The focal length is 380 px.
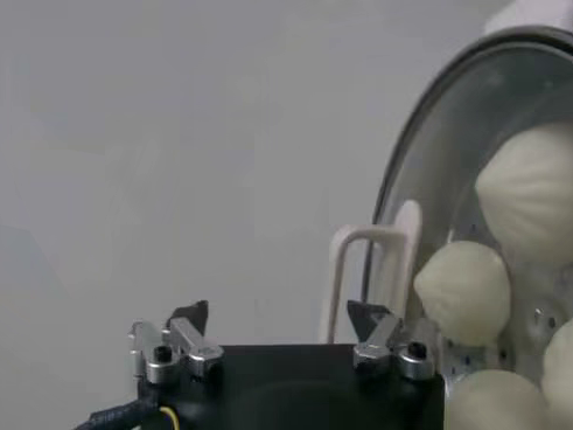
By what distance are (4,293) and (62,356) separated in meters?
0.12

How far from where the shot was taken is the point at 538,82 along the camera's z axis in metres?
0.23

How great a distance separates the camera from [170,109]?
0.54m

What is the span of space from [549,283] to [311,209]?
0.35 metres

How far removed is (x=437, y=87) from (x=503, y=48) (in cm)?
5.7

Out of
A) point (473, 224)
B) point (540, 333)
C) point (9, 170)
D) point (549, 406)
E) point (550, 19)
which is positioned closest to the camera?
point (549, 406)

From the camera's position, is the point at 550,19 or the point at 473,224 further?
the point at 473,224

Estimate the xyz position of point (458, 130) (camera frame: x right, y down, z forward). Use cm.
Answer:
(12.8, -6.3, 29.8)

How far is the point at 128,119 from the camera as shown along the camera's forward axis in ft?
1.76

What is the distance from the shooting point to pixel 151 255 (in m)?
0.54

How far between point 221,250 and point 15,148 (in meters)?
0.33

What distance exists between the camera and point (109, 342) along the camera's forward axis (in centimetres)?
53.9

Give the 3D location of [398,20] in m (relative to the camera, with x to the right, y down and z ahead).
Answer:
(0.162, -0.284, 0.573)

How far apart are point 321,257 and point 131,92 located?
0.36 meters

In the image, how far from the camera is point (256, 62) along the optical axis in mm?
555

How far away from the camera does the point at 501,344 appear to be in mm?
275

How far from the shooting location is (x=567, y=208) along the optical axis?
0.655 ft

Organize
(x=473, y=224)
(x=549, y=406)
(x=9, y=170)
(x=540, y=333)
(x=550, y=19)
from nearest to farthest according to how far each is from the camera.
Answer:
1. (x=549, y=406)
2. (x=550, y=19)
3. (x=540, y=333)
4. (x=473, y=224)
5. (x=9, y=170)

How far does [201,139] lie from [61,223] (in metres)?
0.24

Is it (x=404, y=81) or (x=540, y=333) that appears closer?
(x=540, y=333)

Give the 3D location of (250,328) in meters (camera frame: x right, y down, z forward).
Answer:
(-0.054, 0.168, 0.562)

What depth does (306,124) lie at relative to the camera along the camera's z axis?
0.56 meters

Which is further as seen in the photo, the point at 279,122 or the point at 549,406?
the point at 279,122
